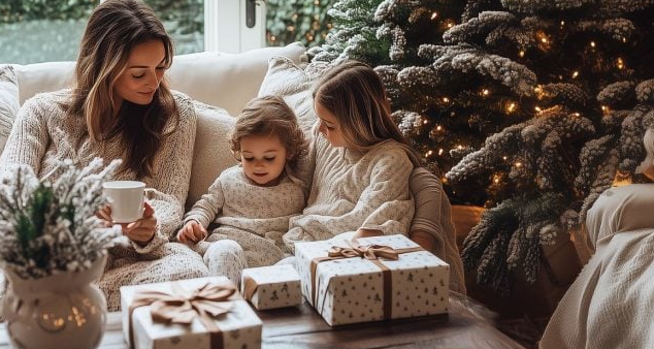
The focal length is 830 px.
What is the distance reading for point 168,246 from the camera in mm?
2129

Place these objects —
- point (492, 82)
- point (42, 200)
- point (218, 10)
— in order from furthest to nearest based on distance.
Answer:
point (218, 10), point (492, 82), point (42, 200)

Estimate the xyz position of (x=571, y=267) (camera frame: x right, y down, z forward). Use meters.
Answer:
(0.83, 0.32, 2.83)

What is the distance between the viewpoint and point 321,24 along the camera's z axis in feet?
12.1

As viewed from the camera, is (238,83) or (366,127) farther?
(238,83)

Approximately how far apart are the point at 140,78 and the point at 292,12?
1.52 metres

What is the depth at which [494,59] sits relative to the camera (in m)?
2.52

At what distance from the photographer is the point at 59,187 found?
1358mm

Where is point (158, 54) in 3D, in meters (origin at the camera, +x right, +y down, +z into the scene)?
(-0.46, -0.33, 2.26)

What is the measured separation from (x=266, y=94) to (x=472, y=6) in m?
0.76

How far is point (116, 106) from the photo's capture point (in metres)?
2.33

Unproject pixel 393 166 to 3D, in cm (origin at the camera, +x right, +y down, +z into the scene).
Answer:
(17, -2, 215)

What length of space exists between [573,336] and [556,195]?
0.42m

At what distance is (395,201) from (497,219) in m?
0.71

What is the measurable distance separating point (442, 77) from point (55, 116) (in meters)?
1.24

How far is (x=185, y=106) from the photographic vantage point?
243 cm

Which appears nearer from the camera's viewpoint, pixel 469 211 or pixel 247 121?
pixel 247 121

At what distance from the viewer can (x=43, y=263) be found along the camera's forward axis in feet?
4.31

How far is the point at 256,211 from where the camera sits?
7.57 feet

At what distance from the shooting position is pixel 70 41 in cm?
341

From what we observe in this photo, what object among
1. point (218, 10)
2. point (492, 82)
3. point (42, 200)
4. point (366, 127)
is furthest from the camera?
point (218, 10)

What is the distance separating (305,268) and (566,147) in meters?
1.25

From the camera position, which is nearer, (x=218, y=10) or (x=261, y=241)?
(x=261, y=241)
